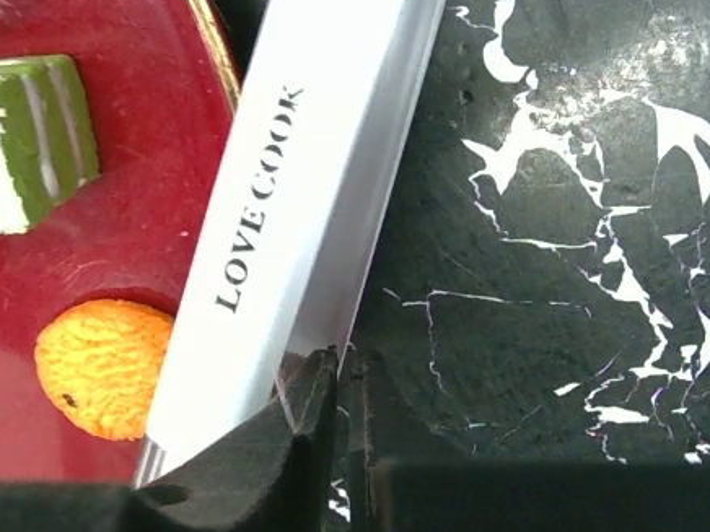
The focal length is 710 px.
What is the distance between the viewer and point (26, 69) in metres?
0.131

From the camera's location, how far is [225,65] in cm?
12.3

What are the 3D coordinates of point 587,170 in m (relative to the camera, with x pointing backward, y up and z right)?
(-0.151, 0.021, 0.050)

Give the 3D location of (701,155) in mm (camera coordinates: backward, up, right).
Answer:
(-147, 23, 73)

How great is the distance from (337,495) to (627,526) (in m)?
0.177

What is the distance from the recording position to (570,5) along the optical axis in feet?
0.451

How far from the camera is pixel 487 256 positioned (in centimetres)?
16.2

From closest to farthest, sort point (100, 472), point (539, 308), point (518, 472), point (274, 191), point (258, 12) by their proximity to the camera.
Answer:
point (518, 472), point (274, 191), point (258, 12), point (539, 308), point (100, 472)

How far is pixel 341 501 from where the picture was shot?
20.1 centimetres

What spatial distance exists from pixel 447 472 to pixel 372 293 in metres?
0.134

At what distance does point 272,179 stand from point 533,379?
9.0cm

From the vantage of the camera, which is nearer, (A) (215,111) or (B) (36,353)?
(A) (215,111)

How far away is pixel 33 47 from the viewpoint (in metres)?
0.148

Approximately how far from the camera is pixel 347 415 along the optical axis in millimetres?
183

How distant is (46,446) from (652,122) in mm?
175

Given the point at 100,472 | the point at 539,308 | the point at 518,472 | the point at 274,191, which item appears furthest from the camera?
the point at 100,472

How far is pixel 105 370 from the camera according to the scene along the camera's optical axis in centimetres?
17.4

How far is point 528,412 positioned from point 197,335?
0.094 meters

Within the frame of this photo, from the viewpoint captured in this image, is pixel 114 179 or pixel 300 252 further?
pixel 114 179

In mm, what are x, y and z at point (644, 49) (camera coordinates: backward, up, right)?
(-140, 43, 58)

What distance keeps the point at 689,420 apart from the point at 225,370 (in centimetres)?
12.2

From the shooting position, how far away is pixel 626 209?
15.4 cm

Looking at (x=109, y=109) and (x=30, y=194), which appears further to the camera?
(x=109, y=109)
